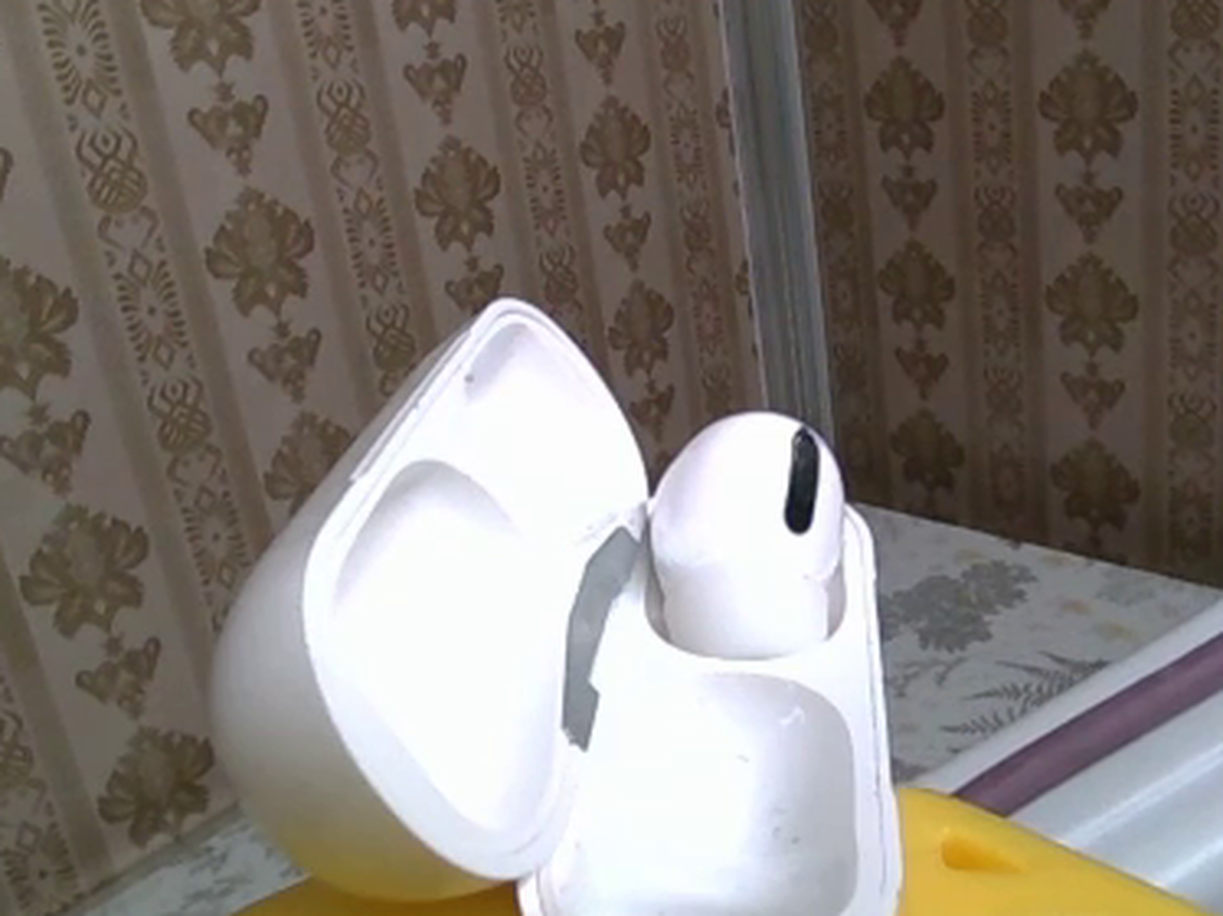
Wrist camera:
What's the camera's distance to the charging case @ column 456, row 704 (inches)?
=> 2.8 in.
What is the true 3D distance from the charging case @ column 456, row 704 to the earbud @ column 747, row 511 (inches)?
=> 1.2 in.
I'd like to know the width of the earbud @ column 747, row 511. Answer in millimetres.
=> 14 mm.
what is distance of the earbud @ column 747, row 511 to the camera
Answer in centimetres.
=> 9.4 cm.
